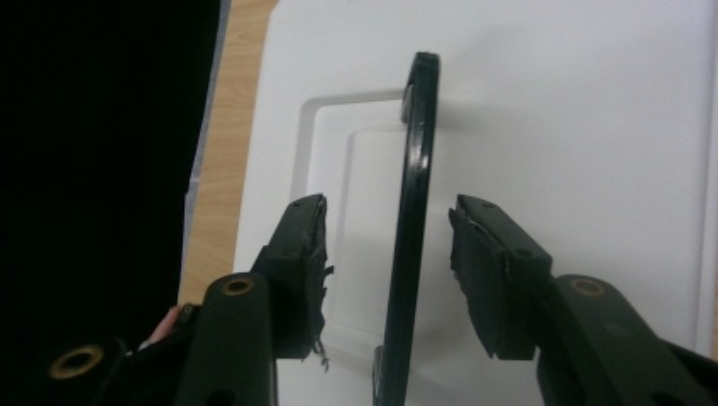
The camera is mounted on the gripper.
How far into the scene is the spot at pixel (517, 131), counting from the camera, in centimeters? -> 24.6 centimeters.
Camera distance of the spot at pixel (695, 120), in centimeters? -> 20.6 centimeters.
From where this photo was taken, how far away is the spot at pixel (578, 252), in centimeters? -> 22.2 centimeters.
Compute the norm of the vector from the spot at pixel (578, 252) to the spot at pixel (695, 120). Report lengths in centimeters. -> 9.6 centimeters.
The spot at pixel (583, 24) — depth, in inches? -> 9.4 inches.
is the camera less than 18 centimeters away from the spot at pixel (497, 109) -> No.
